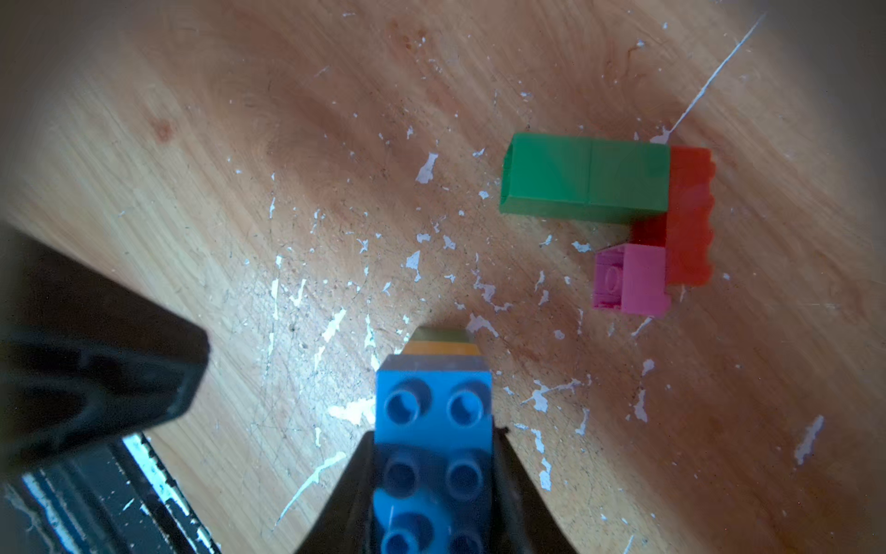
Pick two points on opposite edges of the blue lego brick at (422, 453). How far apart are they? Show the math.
True size: about 3.0 cm
Edge pixels: (375, 453), (491, 455)
Size in pixels = sqrt((491 - 375)^2 + (455 - 453)^2) = 116 px
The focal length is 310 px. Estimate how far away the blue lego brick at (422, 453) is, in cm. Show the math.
Distance = focal length * true size / size in pixels = 310 * 3.0 / 116 = 8.0 cm
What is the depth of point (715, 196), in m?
0.179
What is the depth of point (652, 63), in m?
0.186
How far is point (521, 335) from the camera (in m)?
0.177
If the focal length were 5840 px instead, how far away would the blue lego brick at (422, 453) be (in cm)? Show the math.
Distance = focal length * true size / size in pixels = 5840 * 3.0 / 116 = 151.0 cm
